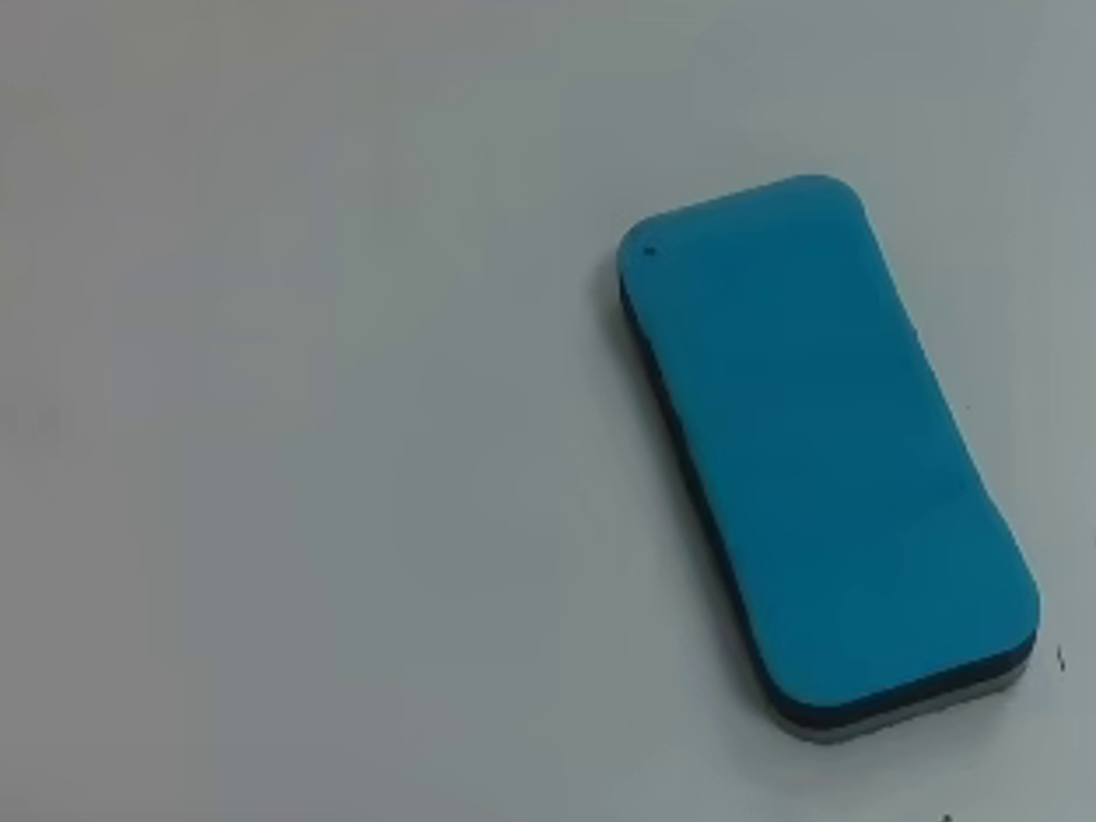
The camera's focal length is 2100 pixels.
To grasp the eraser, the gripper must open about 0.050 meters.
